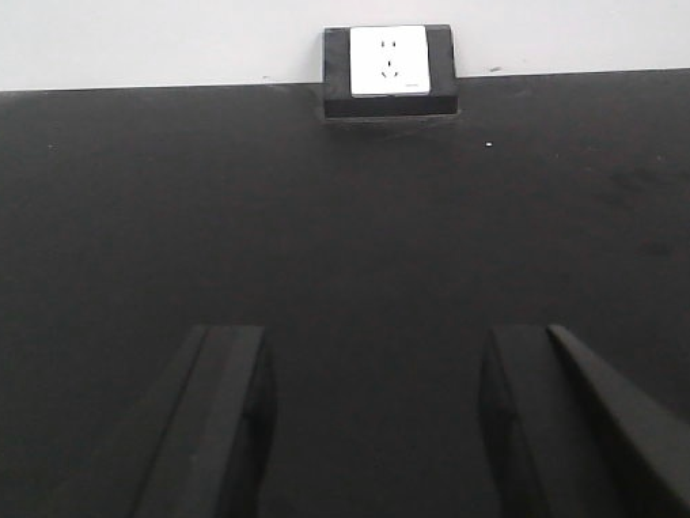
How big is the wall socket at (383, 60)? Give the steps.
True size ~ 8.5 cm
Edge pixels: (351, 62), (428, 59)
Size in pixels = sqrt((428 - 351)**2 + (62 - 59)**2) = 77 px
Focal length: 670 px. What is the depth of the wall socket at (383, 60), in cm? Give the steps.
Depth = focal length * true size / size in pixels = 670 * 8.5 / 77 = 74.0 cm
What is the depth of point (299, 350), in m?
0.472
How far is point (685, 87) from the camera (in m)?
0.769
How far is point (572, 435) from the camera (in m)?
0.089
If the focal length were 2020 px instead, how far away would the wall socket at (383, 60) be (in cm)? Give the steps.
Depth = focal length * true size / size in pixels = 2020 * 8.5 / 77 = 223.0 cm
